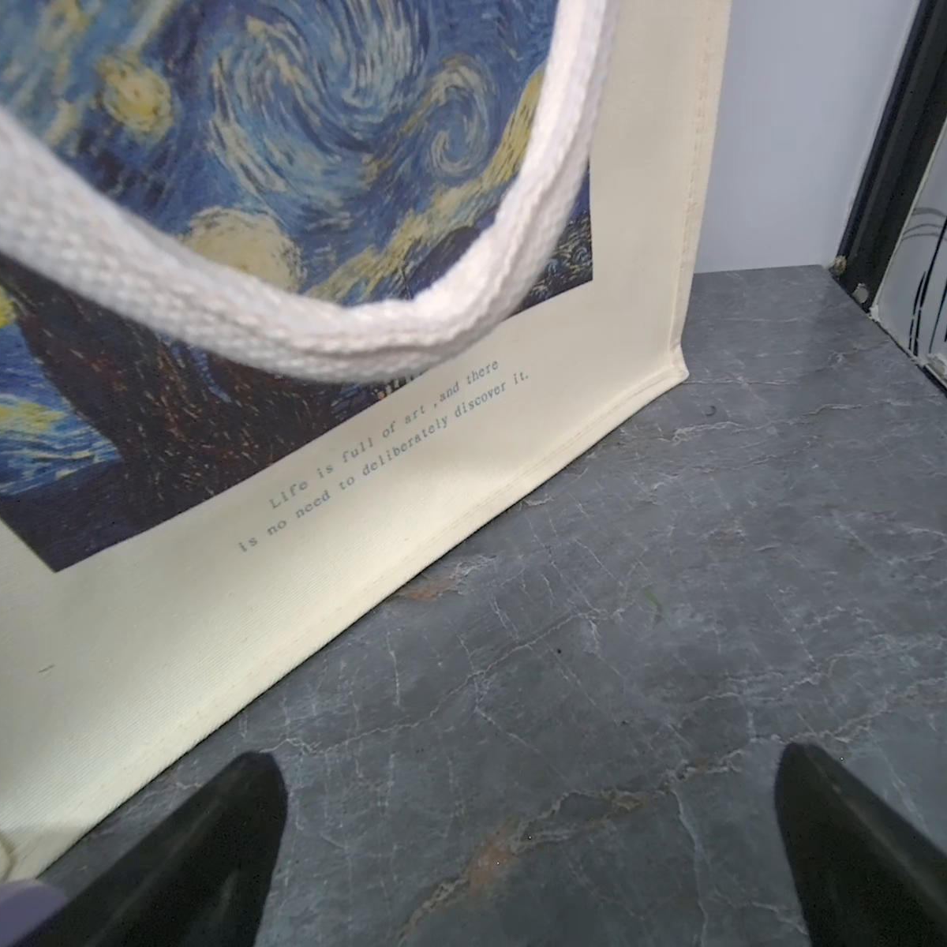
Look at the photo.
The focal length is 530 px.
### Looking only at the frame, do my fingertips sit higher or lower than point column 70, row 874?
higher

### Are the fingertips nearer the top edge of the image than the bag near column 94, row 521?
no

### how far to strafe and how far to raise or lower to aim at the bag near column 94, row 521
left 129 millimeters and up 6 millimeters

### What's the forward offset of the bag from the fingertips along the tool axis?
70 millimeters

